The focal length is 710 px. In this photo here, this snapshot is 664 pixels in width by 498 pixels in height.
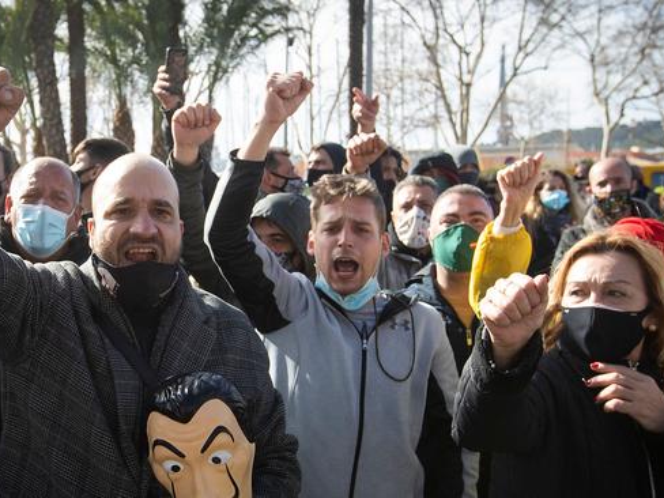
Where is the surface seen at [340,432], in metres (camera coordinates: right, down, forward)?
(0.03, 0.63, 2.44)

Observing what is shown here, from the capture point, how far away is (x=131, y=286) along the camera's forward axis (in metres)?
1.90

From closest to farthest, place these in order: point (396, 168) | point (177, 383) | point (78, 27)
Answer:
point (177, 383) < point (396, 168) < point (78, 27)

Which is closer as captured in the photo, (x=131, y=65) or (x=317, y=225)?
(x=317, y=225)

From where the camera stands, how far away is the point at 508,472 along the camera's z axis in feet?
7.12

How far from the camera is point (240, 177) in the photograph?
2.37m

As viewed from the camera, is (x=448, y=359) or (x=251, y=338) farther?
(x=448, y=359)

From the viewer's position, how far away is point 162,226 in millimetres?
2020

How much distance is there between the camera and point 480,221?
358 centimetres

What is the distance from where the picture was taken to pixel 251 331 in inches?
83.7

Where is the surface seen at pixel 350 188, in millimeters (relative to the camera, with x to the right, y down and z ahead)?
(70, -233, 2736)

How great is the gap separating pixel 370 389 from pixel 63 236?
140cm

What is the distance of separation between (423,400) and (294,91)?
1174 mm

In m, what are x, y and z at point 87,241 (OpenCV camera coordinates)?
(-1.03, -0.03, 2.96)

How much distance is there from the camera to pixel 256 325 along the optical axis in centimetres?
257

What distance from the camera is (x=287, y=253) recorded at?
11.1 ft

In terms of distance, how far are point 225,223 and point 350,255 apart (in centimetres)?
51

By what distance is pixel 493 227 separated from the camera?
2.57 meters

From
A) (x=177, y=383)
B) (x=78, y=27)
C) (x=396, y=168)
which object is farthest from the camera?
(x=78, y=27)

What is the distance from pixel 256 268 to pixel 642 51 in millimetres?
26885

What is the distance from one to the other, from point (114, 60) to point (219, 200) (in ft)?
54.6

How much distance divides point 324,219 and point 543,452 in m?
1.14

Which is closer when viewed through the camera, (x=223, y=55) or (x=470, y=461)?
(x=470, y=461)
